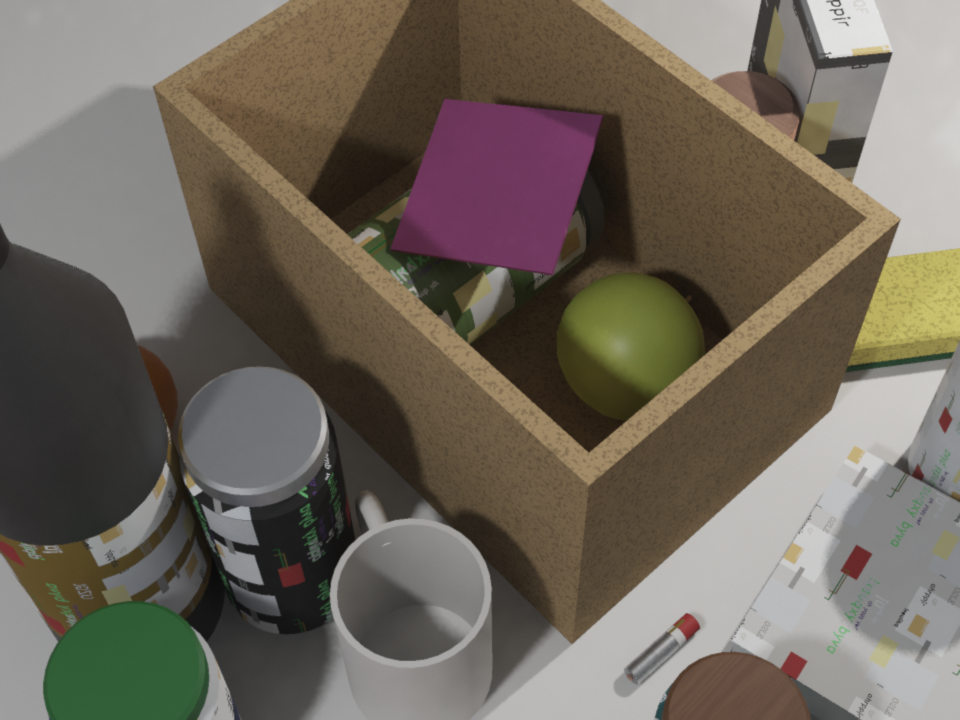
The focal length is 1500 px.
Tell me: the jar located at (268, 494) or the mug located at (413, 617), which is nearer the camera?
Out of the jar located at (268, 494) and the mug located at (413, 617), closest to the camera is the jar.
Work out how far the point at (550, 509) is from the camera's viewpoint.
Along the camera's viewing axis, the point at (550, 509) is 65.9 centimetres out.
Distance of the battery located at (661, 648) from the lens?
Along the camera's viewing axis, the battery located at (661, 648) is 73.9 centimetres out.
From where this photo was taken, how far away is the point at (47, 407)?
The point at (47, 407) appears at a camera distance of 54.4 centimetres.
Determine whether the tile located at (498, 185) is located at a distance greater than 200 centimetres from the camera. Answer yes or no.
no
